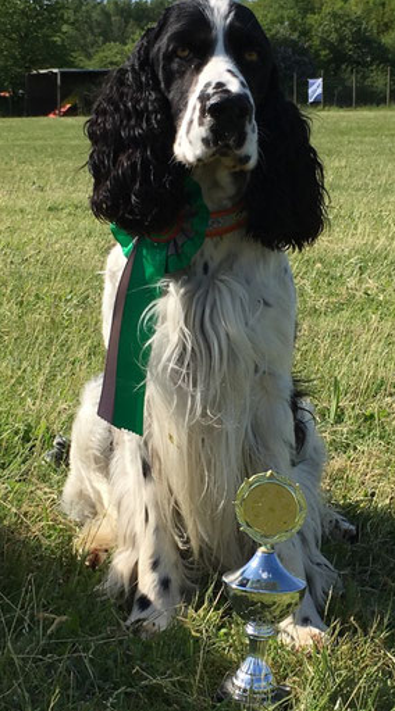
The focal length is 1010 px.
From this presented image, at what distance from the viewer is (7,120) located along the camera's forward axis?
45.6m

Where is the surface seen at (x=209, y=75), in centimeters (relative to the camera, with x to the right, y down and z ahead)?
(3, -77, 279)

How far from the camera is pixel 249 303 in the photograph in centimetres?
297

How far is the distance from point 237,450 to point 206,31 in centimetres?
123

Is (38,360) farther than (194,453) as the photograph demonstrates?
Yes

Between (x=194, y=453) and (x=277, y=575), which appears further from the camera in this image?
(x=194, y=453)

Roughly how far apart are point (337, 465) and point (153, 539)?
104 cm

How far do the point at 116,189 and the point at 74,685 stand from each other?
1.46 m

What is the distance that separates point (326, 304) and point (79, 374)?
1.94m

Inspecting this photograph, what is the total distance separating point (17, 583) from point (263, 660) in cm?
92

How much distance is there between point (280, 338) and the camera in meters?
3.01

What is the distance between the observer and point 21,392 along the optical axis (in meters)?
4.35

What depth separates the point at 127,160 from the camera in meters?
3.07

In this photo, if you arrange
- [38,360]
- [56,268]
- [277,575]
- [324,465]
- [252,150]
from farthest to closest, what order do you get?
[56,268] > [38,360] > [324,465] > [252,150] > [277,575]

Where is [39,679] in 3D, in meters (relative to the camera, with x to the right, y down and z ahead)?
(-0.39, 0.81, 2.50)

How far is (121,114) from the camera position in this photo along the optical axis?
3.13 meters

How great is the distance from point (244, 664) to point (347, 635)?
449mm

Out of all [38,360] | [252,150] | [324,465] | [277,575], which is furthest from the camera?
[38,360]

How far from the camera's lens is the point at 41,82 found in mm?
61527

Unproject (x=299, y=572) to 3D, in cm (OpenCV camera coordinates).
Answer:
(32, 67, 309)

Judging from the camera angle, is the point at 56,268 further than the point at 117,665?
Yes

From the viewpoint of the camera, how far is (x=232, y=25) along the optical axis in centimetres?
287

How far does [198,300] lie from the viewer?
9.81 ft
